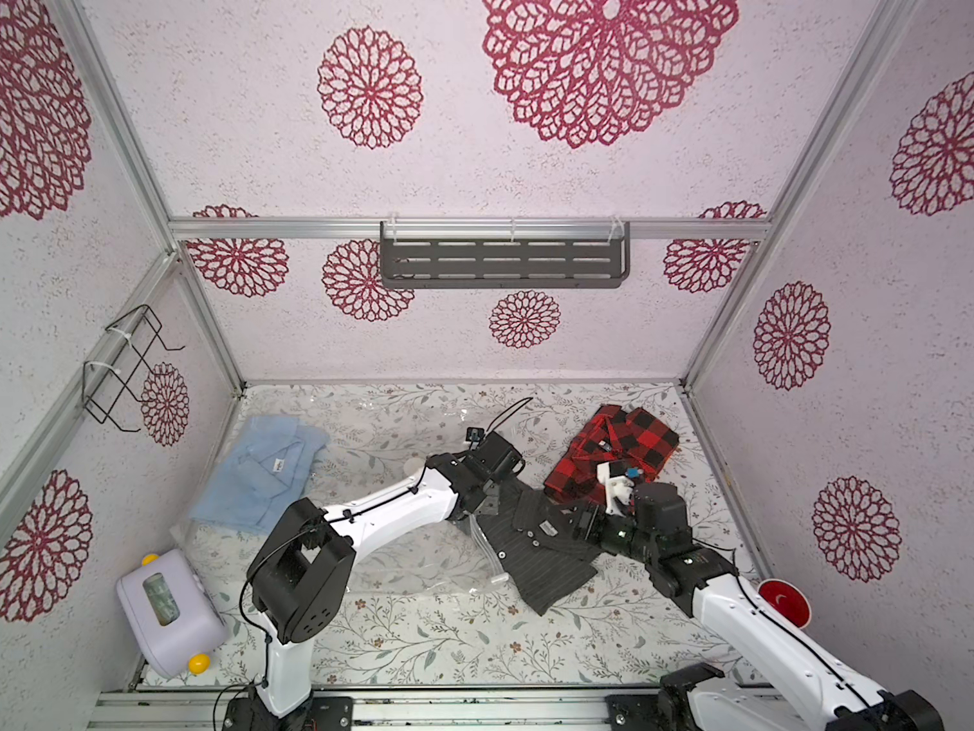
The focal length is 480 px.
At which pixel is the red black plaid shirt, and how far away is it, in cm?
(637, 433), 108.9 cm
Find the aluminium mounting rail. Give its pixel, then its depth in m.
(427, 726), 0.766 m
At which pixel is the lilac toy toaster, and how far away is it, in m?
(174, 622), 0.756 m
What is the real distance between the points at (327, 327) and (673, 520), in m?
0.86
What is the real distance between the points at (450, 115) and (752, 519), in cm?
100.1
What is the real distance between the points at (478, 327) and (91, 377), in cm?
77.4
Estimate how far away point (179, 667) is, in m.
0.76
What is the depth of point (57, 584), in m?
0.70
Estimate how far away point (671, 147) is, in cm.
85.2
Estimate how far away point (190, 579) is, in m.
0.81
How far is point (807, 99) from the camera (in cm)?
79.3
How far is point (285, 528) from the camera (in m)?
0.51
